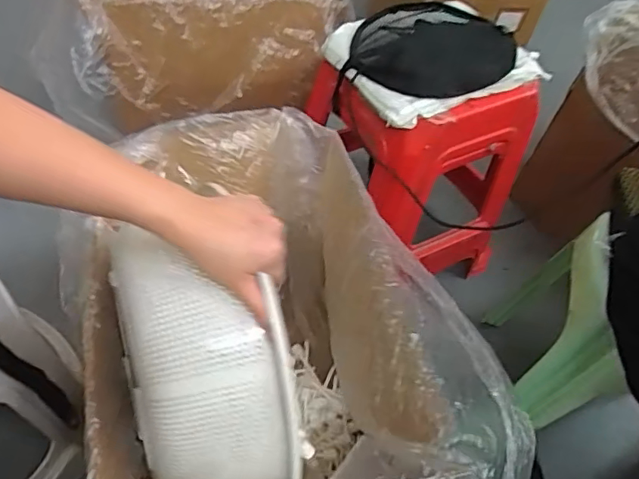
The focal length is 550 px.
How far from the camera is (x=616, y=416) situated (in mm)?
1068

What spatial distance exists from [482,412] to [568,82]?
897mm

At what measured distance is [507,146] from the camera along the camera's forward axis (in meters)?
0.963

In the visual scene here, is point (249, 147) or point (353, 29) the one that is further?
point (353, 29)

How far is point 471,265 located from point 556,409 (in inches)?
17.98

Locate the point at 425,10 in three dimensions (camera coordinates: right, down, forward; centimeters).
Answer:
(16.8, -36.9, 91.4)

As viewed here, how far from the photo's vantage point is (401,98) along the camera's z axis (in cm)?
83.3

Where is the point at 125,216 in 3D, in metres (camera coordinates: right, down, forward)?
(-0.147, -0.017, 0.405)

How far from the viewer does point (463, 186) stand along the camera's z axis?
1.188 meters

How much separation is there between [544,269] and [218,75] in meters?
0.677

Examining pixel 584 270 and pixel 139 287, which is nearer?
pixel 139 287

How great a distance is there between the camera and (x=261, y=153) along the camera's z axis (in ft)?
2.460

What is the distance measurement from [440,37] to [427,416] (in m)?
0.638

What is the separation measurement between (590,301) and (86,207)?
25.71 inches

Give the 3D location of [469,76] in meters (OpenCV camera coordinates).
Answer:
(0.222, -0.244, 0.851)

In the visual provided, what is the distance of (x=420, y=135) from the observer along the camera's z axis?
0.818 meters

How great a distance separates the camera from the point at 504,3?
4.652ft

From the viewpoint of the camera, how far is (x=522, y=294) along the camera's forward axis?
40.94 inches

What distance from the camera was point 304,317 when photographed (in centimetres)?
93.9

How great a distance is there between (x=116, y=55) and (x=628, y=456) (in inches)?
46.79

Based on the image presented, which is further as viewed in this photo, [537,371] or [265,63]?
[265,63]

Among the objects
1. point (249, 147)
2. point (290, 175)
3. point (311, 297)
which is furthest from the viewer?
point (311, 297)

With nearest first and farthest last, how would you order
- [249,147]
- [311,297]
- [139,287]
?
[139,287], [249,147], [311,297]
